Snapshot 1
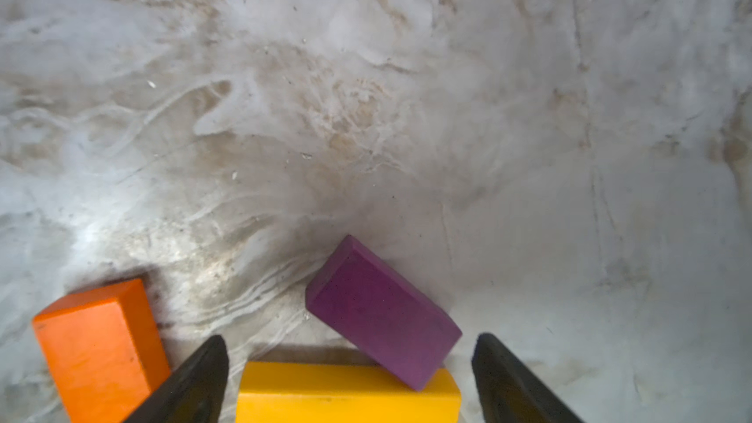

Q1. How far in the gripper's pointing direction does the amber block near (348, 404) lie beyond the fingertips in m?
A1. 0.005 meters

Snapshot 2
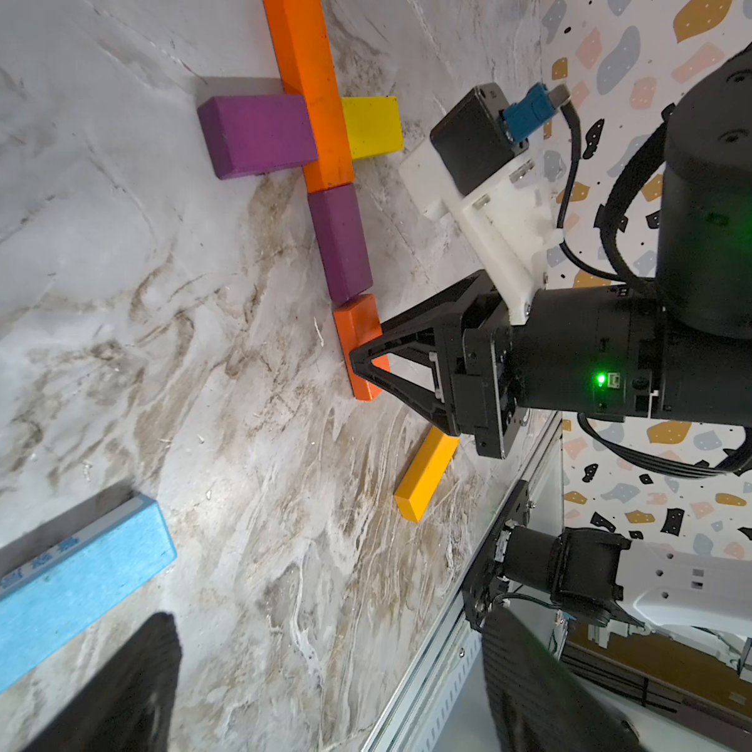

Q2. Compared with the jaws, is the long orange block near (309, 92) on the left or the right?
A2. left

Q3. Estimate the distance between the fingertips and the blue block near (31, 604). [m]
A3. 0.114 meters

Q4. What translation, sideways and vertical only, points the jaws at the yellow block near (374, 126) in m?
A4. right: 0.027 meters; up: 0.107 meters

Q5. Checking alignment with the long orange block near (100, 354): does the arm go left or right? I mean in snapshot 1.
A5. left

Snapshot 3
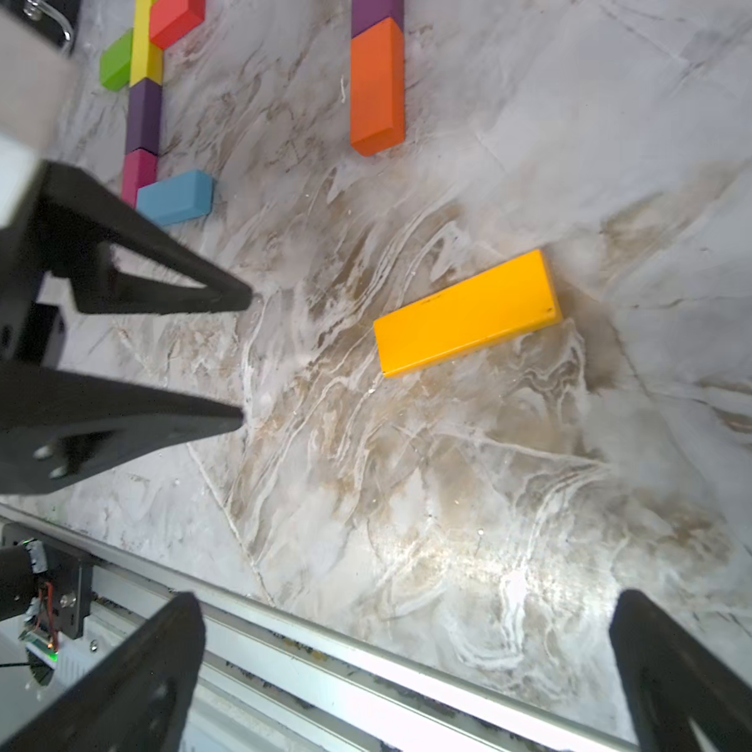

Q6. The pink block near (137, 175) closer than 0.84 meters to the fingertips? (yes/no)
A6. yes

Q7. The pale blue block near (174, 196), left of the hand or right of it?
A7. left

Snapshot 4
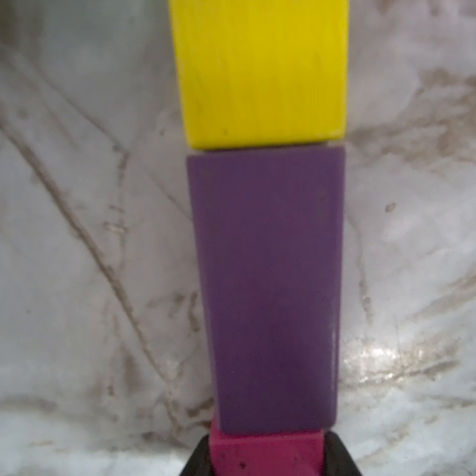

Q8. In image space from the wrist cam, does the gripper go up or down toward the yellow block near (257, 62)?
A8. up

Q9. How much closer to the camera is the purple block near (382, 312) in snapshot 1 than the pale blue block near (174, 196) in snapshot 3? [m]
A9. 0.219 meters

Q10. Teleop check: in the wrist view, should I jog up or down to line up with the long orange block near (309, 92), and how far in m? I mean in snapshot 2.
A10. up: 0.119 meters

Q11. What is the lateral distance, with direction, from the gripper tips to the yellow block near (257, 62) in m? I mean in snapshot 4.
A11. left: 0.002 meters

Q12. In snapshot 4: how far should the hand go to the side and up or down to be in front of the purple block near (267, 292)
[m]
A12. left: 0.001 meters; up: 0.056 meters

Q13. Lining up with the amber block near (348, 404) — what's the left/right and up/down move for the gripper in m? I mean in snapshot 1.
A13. left: 0.002 meters; down: 0.038 meters

